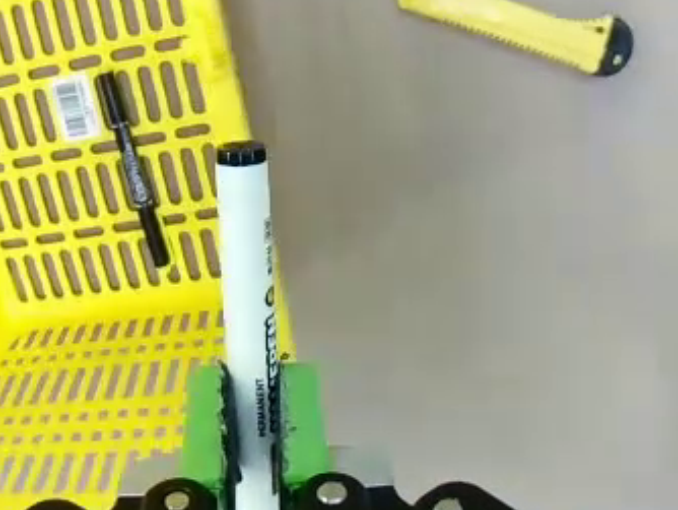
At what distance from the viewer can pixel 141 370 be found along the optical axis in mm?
418

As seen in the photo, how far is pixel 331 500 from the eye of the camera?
107 millimetres

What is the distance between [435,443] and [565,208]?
0.197m

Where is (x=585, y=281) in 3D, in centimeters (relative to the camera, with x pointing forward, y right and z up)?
(48.1, 16.8, -2.0)

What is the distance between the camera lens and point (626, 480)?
560 mm

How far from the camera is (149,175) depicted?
437 mm

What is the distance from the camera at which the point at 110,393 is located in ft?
1.324

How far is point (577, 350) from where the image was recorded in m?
0.504

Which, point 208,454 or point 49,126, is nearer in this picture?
point 208,454

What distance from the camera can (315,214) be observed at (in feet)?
1.497

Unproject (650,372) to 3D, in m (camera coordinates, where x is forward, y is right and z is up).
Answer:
(0.515, 0.235, -0.090)

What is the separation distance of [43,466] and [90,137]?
19.7 centimetres

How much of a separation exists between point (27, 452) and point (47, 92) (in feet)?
0.703

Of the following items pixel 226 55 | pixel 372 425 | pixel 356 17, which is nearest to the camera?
pixel 226 55

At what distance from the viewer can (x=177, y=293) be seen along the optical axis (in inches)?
18.43

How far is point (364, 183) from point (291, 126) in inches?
2.24

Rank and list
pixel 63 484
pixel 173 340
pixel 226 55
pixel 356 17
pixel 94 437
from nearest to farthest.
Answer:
pixel 226 55 → pixel 63 484 → pixel 94 437 → pixel 356 17 → pixel 173 340

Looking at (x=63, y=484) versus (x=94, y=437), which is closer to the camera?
(x=63, y=484)

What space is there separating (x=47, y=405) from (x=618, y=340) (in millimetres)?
384

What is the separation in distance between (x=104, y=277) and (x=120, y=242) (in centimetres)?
2.9

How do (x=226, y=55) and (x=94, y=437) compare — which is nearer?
(x=226, y=55)

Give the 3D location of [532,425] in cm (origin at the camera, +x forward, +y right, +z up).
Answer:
(53.1, 14.7, -12.8)

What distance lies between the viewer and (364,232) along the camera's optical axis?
462mm
